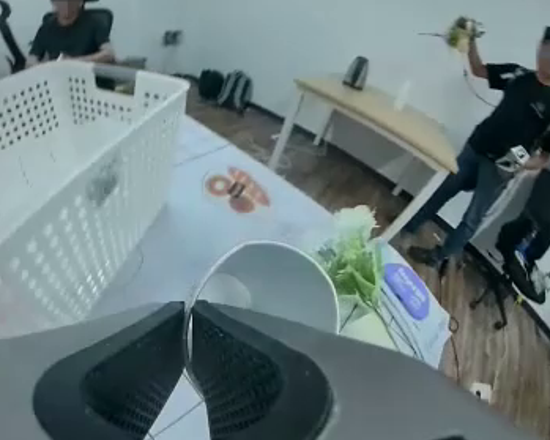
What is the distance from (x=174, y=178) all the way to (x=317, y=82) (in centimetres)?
133.2

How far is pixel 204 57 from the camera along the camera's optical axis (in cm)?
245.1

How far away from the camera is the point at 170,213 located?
1.231ft

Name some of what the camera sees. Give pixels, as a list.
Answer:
- white cup (278, 286)

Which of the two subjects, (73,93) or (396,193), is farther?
(396,193)

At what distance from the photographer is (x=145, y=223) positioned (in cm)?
31.1

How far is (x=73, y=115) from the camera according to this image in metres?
0.283

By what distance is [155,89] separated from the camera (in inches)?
10.16

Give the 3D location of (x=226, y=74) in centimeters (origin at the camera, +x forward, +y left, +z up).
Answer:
(248.5, 48.4, 171.0)

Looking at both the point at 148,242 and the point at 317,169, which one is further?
the point at 317,169

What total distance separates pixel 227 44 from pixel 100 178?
287.9cm

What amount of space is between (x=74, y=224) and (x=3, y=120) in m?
0.255

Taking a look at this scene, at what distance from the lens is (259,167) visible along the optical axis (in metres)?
0.547

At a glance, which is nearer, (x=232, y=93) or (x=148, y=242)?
(x=148, y=242)

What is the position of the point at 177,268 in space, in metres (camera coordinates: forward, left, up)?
(0.320, 0.134, -0.073)

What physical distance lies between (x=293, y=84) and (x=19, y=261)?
2.606 meters

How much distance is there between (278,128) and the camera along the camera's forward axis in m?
2.443

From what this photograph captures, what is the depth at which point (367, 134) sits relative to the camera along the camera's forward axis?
2200mm
